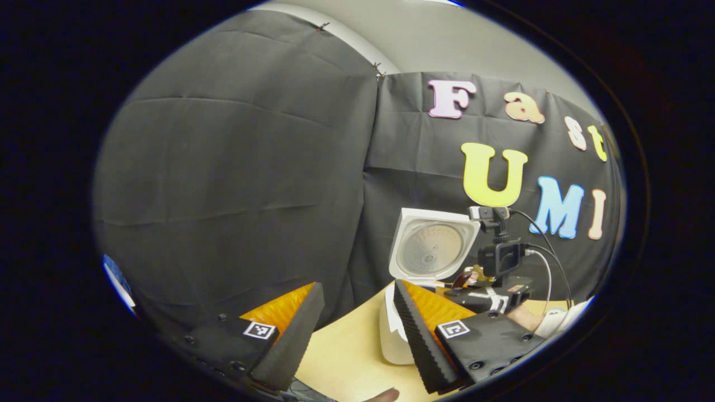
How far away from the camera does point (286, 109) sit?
58.0 centimetres

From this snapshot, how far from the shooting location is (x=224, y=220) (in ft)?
1.54

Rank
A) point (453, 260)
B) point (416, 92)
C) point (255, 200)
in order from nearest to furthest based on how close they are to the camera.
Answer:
point (453, 260) → point (255, 200) → point (416, 92)

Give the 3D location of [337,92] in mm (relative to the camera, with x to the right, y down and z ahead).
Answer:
(-107, -675, 772)

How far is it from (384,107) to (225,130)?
3.260 feet

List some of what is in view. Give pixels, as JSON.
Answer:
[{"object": "cooker", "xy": [391, 340]}]

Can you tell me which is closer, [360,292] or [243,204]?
[243,204]

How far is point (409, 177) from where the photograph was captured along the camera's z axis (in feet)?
3.04

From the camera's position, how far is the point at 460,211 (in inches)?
30.84

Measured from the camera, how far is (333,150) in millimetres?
830

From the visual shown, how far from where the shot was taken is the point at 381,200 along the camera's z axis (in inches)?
39.14

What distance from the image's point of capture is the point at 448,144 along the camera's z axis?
2.687ft

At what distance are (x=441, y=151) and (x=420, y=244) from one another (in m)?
0.63

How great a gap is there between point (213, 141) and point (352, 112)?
0.75 meters

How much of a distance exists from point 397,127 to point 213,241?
1130 mm

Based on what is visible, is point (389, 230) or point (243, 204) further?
point (389, 230)

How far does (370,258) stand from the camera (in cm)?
100.9

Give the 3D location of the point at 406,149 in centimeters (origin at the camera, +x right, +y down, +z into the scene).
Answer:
(28.1, -35.3, 94.2)
